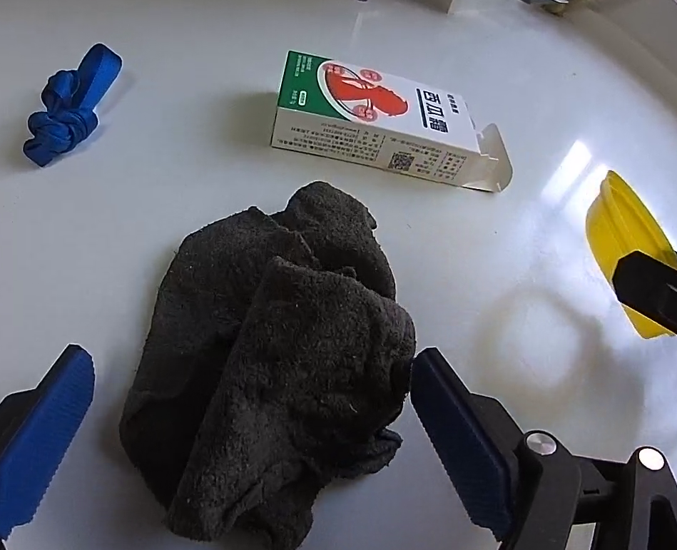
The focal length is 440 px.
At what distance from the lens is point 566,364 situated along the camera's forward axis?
0.175 meters

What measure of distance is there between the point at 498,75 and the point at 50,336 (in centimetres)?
35.2

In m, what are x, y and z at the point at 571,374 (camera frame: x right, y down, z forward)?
(0.105, 0.045, 0.173)

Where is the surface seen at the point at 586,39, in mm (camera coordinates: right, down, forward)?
(378, -317, 493)

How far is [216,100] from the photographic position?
8.30 inches

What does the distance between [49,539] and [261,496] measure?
6.8 cm

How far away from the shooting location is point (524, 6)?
1.591ft

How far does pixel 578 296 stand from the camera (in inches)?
7.86

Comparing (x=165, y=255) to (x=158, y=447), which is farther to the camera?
(x=165, y=255)

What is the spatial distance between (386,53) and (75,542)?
0.324m

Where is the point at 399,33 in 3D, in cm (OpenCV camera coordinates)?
(5.7, -19.1, 31.2)

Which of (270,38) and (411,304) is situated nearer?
(411,304)

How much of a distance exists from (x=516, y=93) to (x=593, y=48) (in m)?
0.328

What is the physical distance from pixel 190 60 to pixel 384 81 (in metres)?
0.117

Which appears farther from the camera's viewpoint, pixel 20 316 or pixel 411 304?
pixel 411 304

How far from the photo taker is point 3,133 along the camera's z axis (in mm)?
163

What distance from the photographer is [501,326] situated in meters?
0.177

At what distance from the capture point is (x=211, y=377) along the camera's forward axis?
0.114m

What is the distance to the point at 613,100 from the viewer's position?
377 mm

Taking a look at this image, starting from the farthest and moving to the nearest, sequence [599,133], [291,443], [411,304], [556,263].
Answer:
[599,133]
[556,263]
[411,304]
[291,443]

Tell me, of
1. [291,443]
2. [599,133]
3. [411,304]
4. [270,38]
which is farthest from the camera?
[599,133]

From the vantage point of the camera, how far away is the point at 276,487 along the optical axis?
0.102 m

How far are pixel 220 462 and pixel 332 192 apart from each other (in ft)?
0.346
